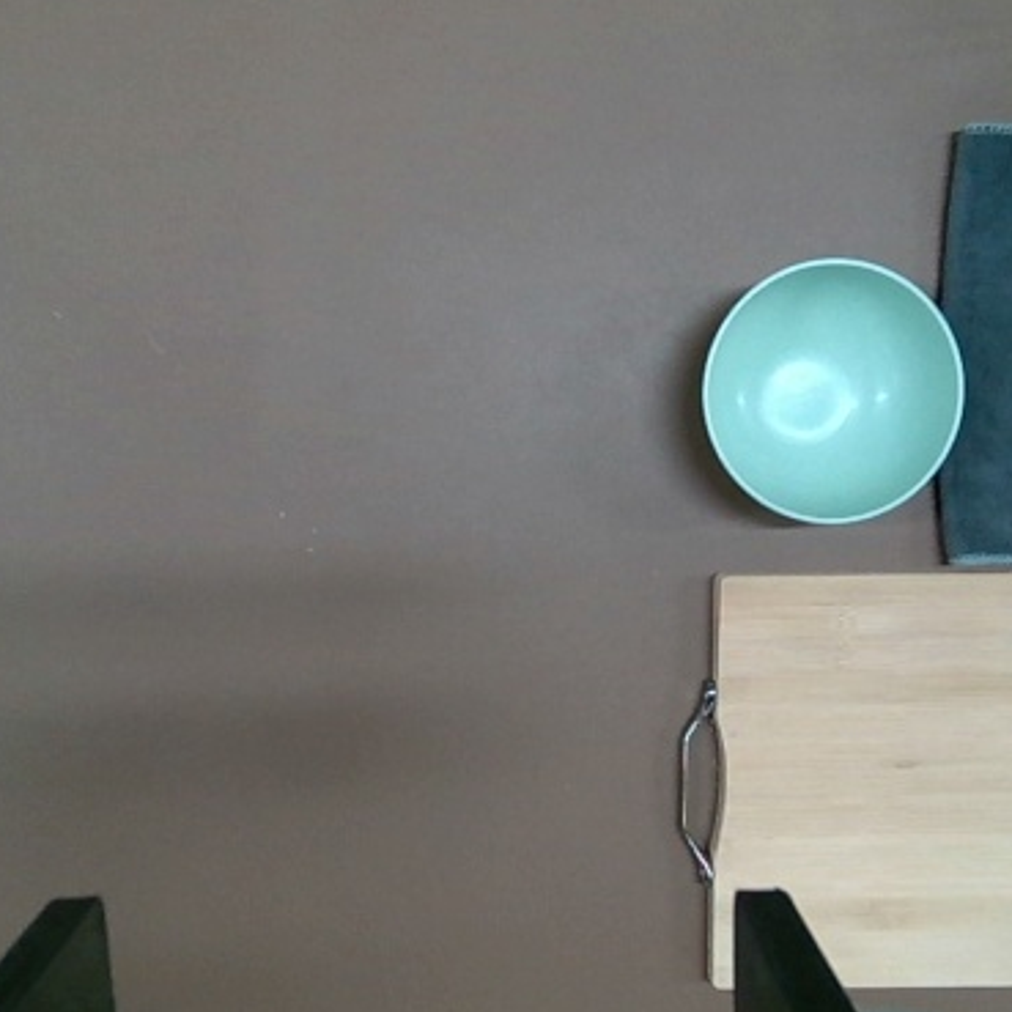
the mint-green bowl est. width (metres) = 0.131
direct distance the mint-green bowl near 832,388–the wooden cutting board near 936,791 (metres) = 0.234
camera-to-wooden cutting board distance (metres) = 0.593
